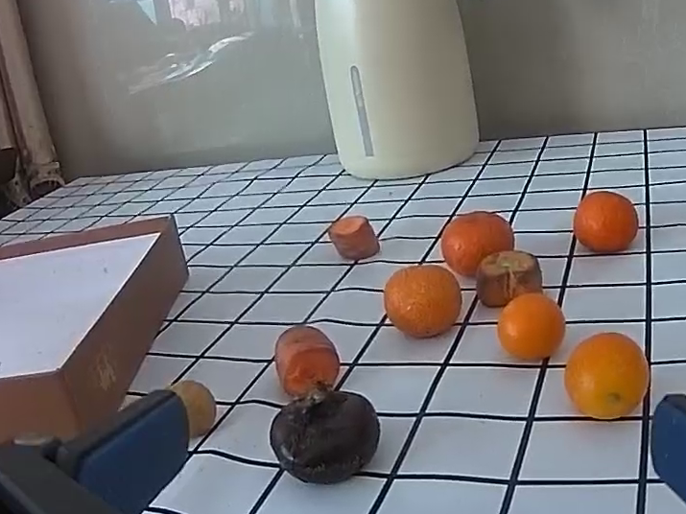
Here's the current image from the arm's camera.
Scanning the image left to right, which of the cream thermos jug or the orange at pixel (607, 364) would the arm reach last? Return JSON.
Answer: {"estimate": "the orange"}
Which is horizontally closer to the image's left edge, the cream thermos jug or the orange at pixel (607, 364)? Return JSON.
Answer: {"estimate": "the cream thermos jug"}
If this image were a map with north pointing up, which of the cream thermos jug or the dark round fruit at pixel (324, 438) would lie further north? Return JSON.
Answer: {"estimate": "the cream thermos jug"}
